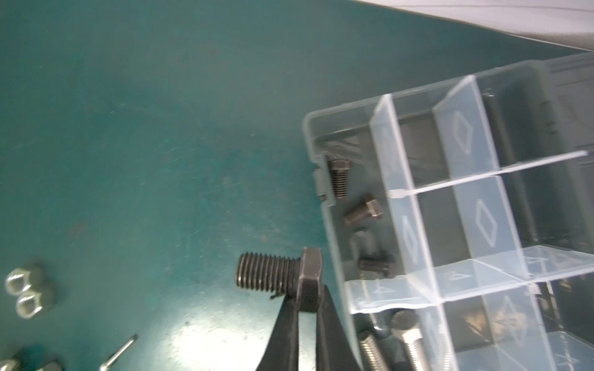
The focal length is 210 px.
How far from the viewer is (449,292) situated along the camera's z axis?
0.15 meters

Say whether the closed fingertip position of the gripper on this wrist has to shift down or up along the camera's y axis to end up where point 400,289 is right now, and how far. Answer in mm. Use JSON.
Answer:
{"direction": "down", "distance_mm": 32}

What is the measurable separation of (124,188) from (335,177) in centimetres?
22.5

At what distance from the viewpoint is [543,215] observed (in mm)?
190

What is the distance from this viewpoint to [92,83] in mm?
239

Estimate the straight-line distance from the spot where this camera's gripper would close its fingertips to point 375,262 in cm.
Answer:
11.6

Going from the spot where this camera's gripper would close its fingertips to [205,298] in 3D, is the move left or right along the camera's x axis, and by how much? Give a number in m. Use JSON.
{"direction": "left", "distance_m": 0.098}

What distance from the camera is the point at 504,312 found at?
0.560ft

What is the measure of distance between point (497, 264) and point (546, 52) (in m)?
0.22

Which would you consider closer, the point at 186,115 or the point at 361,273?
the point at 361,273

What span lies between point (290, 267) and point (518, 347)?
0.21 meters

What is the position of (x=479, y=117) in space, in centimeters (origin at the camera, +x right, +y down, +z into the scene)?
(13.3, -4.4, 15.9)

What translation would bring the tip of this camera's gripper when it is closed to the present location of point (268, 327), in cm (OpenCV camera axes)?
(-3.3, 8.5, 10.9)

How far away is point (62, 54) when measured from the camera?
0.24m

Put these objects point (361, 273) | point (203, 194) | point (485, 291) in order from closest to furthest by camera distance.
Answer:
point (485, 291), point (361, 273), point (203, 194)

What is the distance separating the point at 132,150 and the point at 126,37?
0.418 feet

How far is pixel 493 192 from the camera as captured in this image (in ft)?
0.52

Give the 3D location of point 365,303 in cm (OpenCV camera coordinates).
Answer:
(4.5, 8.5, 15.3)

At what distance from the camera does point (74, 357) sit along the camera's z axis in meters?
0.21

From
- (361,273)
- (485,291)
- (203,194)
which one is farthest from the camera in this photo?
(203,194)

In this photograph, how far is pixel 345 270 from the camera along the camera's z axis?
0.20 meters

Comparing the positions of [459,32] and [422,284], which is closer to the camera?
[422,284]

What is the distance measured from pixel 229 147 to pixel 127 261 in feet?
0.50

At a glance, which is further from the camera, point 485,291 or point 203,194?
point 203,194

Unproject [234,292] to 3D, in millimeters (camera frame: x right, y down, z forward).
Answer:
(-69, 106, 209)

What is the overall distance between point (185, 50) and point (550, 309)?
0.44 meters

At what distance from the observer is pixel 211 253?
0.21 meters
